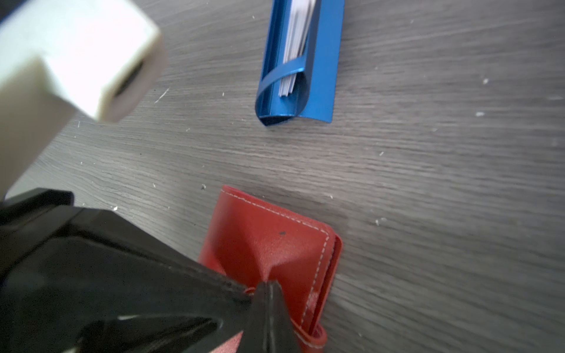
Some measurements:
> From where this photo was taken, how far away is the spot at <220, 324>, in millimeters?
About 87 mm from the camera.
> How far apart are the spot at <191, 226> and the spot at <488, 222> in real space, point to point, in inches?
I'd say 6.4 in.
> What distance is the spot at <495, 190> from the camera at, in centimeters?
7.8 cm, roughly.
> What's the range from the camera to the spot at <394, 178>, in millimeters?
It's roughly 95 mm from the lens.
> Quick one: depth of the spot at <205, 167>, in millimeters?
That's 152 mm.
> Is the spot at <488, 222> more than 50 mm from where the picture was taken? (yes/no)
Yes
